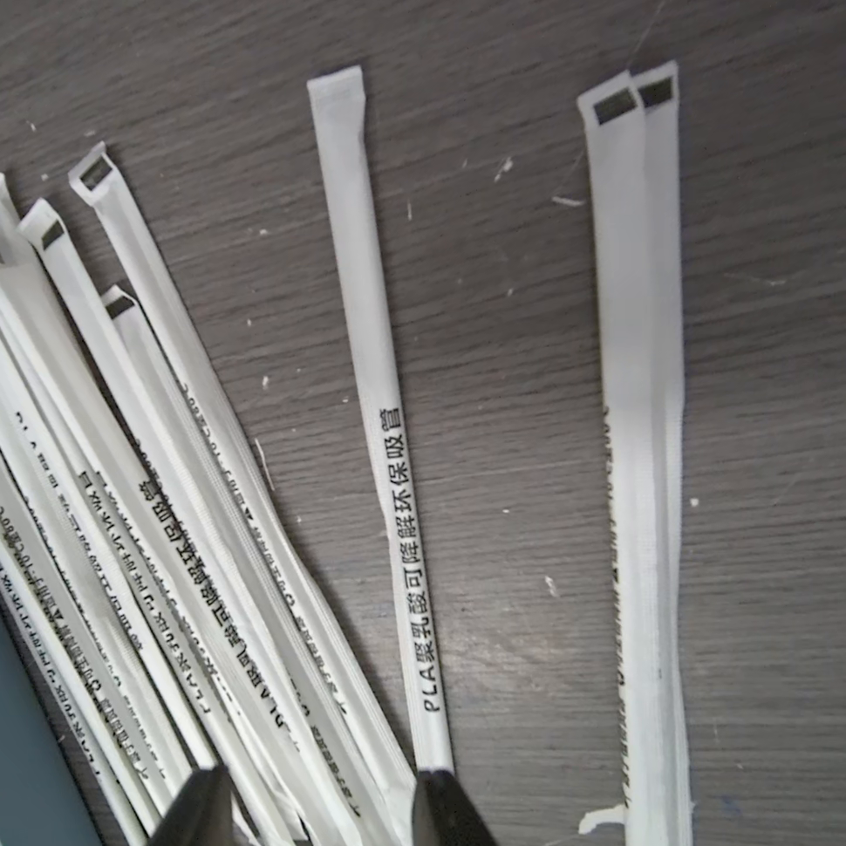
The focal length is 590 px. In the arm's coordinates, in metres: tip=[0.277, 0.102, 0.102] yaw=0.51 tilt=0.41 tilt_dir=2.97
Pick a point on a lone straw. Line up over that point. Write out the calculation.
Lone straw: at (397, 515)
Where the gripper would land: (440, 574)
Error right in the image ~ -0.013 m
Error up in the image ~ 0.018 m
Image right, in the arm's axes = (cos(yaw), sin(yaw)) = (cos(0.51), sin(0.51)) = (0.873, 0.488)
Image up, in the arm's axes = (-sin(yaw), cos(yaw)) = (-0.488, 0.873)
Move = error right * image right + error up * image up = -0.013 * (0.873, 0.488) + 0.018 * (-0.488, 0.873) = (-0.020, 0.009) m
Target = tip + move = (0.277, 0.102) + (-0.020, 0.009) = (0.257, 0.111) m
Length of the move = sqrt((-0.020)**2 + 0.009**2) = 0.022 m
Lined up before the move (within 0.02 m)? 0.022 >= 0.02, so no
